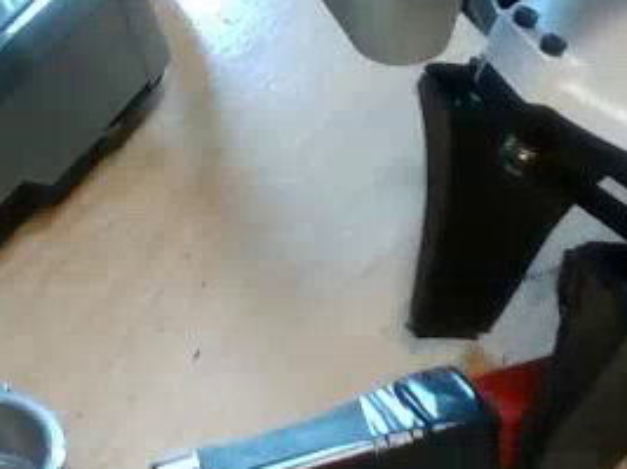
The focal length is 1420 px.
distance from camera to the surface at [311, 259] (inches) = 16.5
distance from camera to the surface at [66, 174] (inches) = 17.5
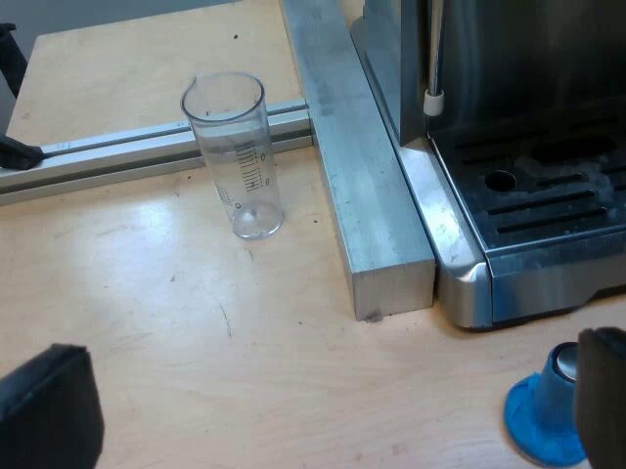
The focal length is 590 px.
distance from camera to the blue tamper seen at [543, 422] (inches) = 12.2
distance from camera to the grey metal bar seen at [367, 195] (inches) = 15.4
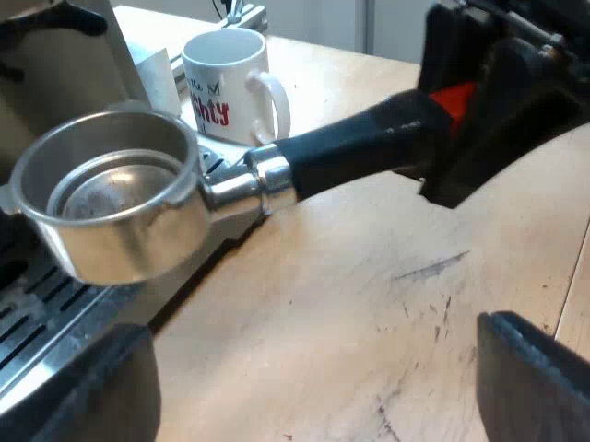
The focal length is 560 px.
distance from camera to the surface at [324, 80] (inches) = 26.2
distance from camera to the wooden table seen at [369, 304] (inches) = 16.3
